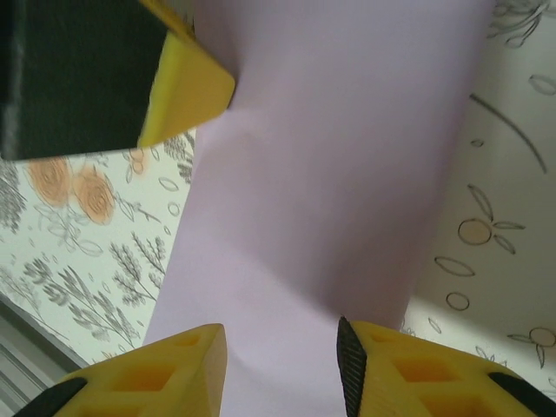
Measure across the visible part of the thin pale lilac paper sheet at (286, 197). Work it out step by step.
Physical size ~ 9.3 cm
Endpoints: (193, 184), (434, 219)
Apparent size = sqrt((434 - 193)**2 + (219 - 184)**2) = 244 px
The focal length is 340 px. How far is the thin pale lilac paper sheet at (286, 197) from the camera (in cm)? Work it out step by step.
Depth = focal length * physical size / apparent size = 340 * 9.3 / 244 = 13.0 cm
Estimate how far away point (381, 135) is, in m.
0.104
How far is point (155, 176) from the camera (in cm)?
15.5
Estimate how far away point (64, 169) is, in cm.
18.6
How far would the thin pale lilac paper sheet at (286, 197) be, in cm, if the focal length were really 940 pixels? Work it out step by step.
Depth = focal length * physical size / apparent size = 940 * 9.3 / 244 = 35.8 cm
